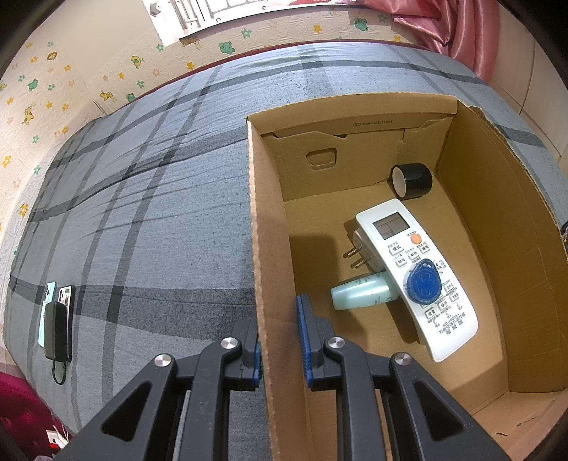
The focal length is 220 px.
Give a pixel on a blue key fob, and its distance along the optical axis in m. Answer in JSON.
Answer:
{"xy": [423, 281], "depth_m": 0.123}

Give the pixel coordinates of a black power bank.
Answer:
[57, 315]

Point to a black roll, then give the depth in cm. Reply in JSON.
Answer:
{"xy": [413, 179], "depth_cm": 18.7}

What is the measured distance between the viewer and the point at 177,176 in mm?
325

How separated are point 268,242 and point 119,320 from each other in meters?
0.250

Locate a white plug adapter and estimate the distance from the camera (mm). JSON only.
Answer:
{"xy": [361, 244], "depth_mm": 180}

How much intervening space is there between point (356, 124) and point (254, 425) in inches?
11.14

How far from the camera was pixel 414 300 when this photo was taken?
0.400 feet

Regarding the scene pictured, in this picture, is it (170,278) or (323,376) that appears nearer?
(323,376)

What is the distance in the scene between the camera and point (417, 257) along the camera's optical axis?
13.9 cm

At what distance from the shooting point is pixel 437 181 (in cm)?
21.3

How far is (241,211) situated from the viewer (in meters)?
0.255

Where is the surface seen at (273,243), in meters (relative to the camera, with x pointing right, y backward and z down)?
(-0.003, -0.121, -0.001)

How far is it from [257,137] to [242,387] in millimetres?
163

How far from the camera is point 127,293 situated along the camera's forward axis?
0.771 ft

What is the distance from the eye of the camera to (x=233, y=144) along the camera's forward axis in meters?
0.326

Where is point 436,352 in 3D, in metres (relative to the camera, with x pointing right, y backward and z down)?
(0.102, -0.102, 0.070)

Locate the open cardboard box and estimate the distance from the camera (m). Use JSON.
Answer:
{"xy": [264, 269], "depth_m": 0.099}

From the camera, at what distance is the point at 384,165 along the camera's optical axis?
20.7 centimetres

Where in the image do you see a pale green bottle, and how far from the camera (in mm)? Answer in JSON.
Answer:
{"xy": [361, 293], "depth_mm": 159}

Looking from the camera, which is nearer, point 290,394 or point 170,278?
point 290,394

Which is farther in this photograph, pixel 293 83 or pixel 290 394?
pixel 293 83

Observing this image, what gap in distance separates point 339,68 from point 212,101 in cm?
33.4
